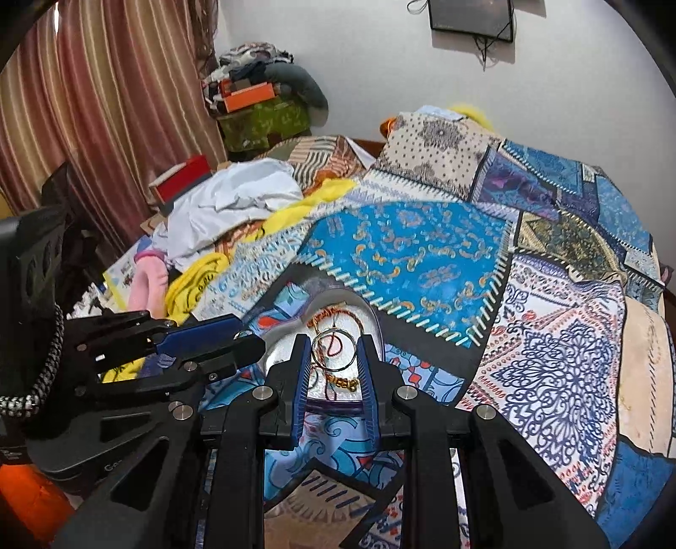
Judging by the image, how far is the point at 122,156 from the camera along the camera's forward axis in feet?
3.48

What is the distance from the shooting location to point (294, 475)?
0.14 meters

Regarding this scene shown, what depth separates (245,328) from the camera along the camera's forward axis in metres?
0.24

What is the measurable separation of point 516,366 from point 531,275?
0.400ft

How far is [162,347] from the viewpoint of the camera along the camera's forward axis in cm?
12.7

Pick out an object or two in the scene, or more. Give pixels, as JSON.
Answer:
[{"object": "silver ring", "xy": [333, 348]}]

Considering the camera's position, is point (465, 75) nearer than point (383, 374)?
No

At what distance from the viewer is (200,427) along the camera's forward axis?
63 mm

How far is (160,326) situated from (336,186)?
481 millimetres

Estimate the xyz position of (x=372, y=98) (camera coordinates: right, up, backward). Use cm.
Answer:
(25.0, 105.5, -124.3)

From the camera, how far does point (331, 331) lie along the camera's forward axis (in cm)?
20.7

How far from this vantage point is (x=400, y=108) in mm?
1202

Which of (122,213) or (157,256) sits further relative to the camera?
(122,213)

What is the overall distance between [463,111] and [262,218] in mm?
1178

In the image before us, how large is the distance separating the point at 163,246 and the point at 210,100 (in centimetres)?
123.9

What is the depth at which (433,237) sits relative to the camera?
0.28 m

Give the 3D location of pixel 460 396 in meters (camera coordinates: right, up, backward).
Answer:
(0.098, -0.087, -0.163)

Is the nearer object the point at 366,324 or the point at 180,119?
the point at 366,324
